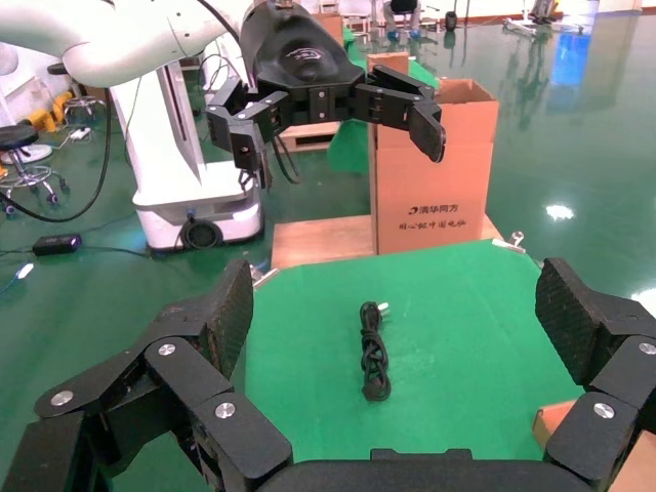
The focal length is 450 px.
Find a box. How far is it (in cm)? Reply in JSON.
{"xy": [427, 194], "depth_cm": 158.7}
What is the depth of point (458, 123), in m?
1.445
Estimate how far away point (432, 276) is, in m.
0.928
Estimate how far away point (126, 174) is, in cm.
298.5
